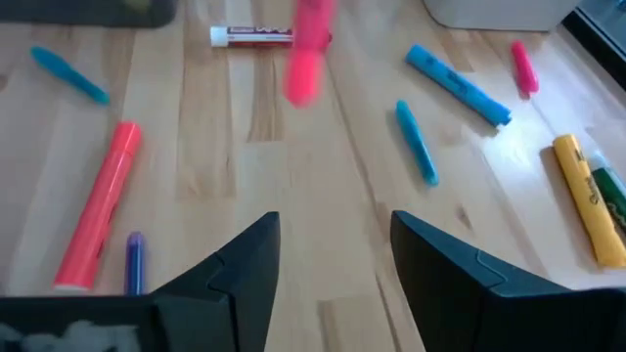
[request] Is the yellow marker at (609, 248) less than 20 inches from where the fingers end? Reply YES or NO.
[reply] YES.
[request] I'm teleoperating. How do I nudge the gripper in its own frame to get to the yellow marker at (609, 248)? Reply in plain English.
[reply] You'd move 8.4 inches right, 3.2 inches down and 4.2 inches forward.
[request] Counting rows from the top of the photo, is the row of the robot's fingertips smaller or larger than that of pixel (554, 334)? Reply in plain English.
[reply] The row number is smaller for the robot's fingertips.
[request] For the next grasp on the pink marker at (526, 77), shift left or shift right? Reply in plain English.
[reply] From what I can see, right.
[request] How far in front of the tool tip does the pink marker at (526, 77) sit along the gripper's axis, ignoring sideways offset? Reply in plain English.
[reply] Roughly 10.4 inches.
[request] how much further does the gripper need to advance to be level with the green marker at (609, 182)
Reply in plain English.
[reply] 6.1 inches in the pointing direction.
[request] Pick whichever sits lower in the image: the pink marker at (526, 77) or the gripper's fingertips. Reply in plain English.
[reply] The gripper's fingertips are lower in the image.
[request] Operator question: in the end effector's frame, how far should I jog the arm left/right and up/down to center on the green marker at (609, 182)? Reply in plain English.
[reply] To center the green marker at (609, 182) on the tool axis, the gripper moves 9.6 inches right and 1.8 inches down.
